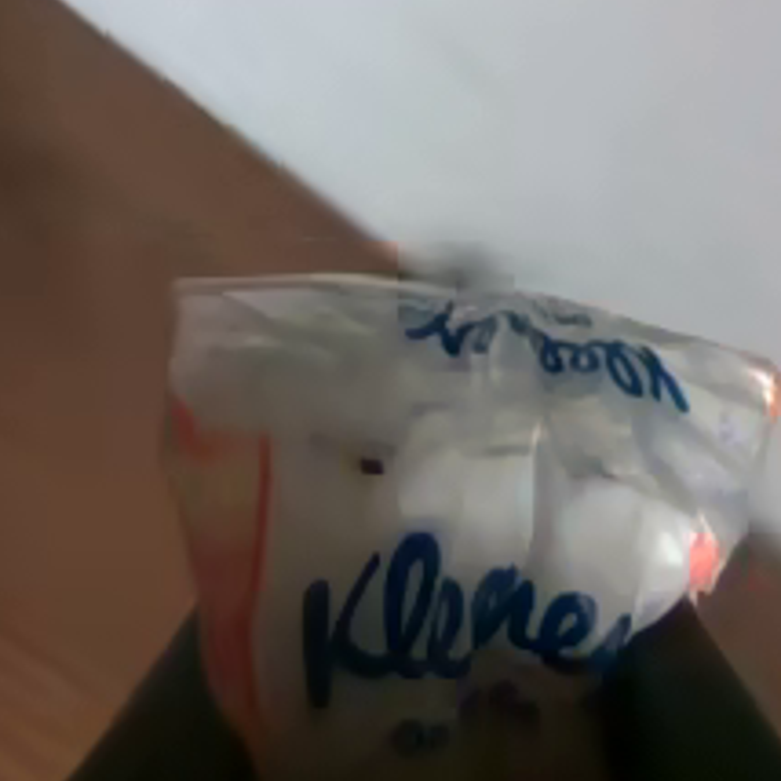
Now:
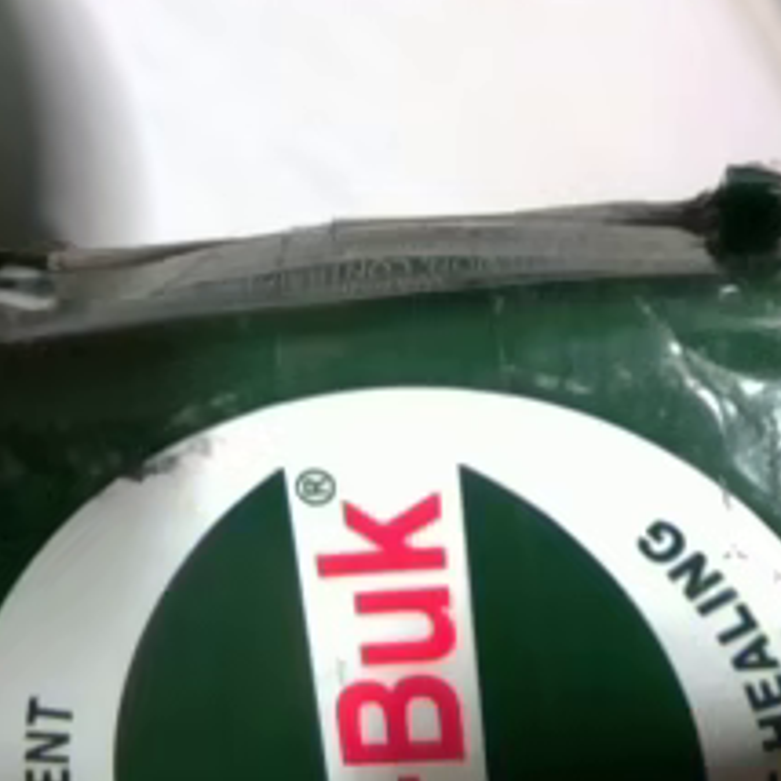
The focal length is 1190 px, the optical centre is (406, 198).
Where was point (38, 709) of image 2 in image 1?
moved
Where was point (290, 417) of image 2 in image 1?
out of view
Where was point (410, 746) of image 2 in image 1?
out of view
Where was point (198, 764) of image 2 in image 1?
out of view
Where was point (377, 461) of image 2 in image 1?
out of view
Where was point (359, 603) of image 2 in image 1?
out of view
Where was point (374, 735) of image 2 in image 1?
out of view
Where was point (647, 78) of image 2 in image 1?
out of view
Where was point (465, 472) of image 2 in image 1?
out of view
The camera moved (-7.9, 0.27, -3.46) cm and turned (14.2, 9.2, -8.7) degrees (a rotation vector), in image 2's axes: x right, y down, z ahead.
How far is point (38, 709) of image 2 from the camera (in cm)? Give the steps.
In image 1: it moved, so can't triangulate
Estimated depth ≈ 6.8 cm
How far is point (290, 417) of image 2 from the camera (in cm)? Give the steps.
In image 1: out of view, so can't triangulate
Estimated depth ≈ 6.5 cm
